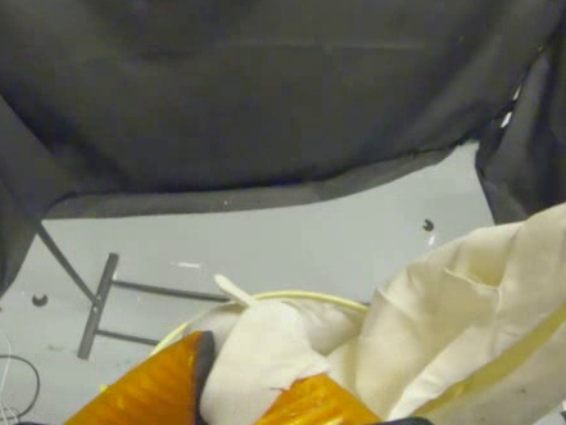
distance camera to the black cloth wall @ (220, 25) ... 32.2 inches.
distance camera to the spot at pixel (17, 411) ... 36.1 inches.
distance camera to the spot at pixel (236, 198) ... 51.3 inches.
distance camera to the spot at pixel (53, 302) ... 43.4 inches.
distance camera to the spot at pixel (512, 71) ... 44.0 inches.
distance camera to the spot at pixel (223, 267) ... 47.3 inches.
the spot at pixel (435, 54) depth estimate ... 39.9 inches.
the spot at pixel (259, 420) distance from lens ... 3.9 inches.
